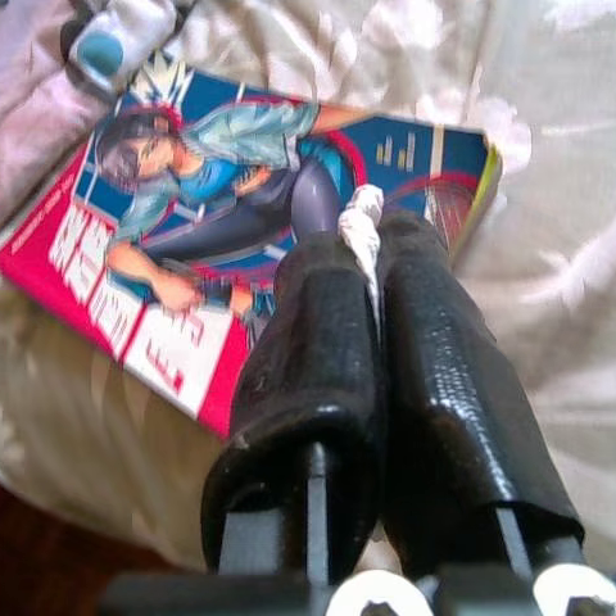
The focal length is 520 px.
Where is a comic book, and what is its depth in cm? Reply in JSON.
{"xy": [154, 244], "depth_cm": 21.3}
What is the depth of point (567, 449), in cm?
15.4
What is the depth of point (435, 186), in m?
0.189
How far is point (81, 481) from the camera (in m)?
0.210
